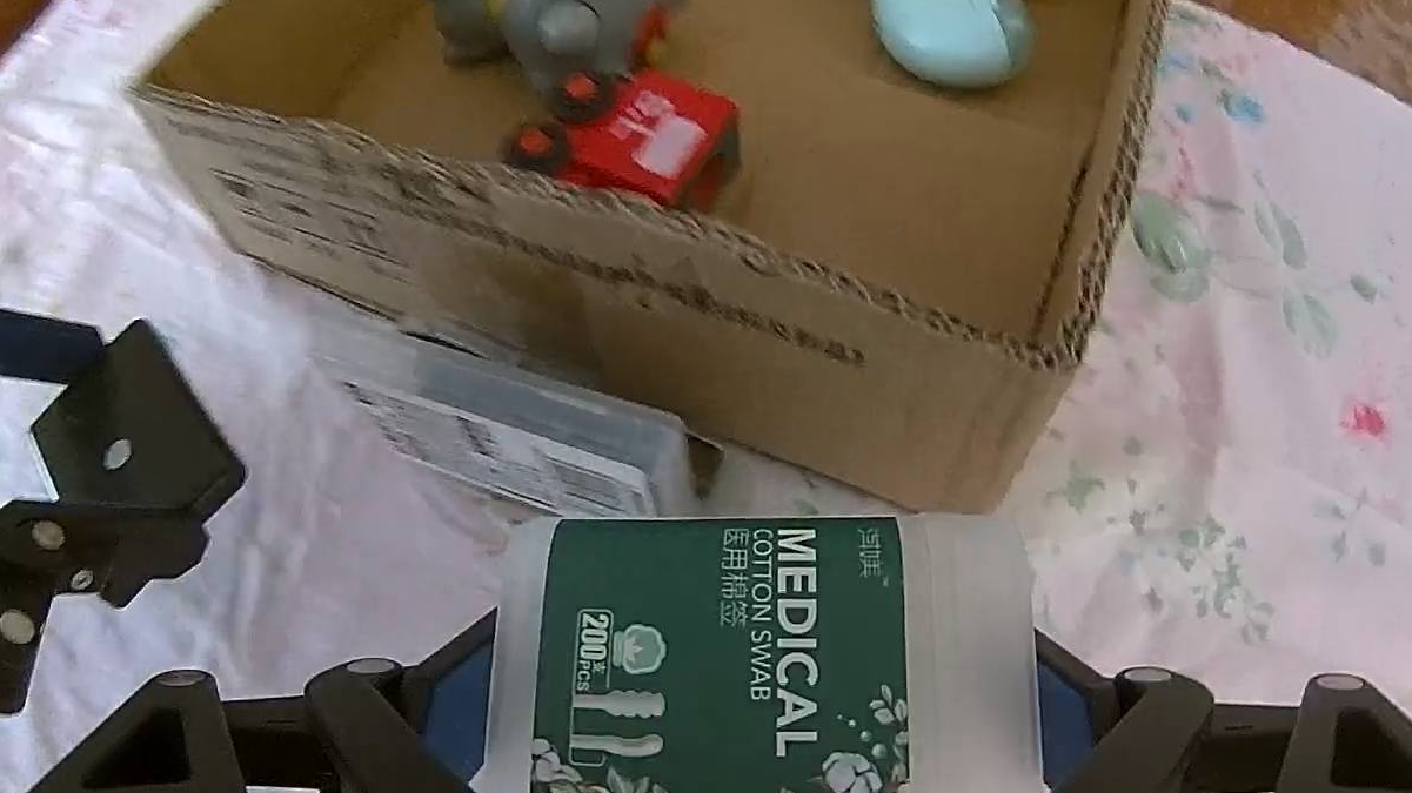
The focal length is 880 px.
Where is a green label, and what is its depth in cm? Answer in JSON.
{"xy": [723, 706], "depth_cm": 11.1}
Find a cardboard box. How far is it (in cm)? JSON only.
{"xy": [887, 314], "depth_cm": 14.5}
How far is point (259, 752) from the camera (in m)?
0.079
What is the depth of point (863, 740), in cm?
10.9
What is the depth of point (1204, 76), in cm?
29.3
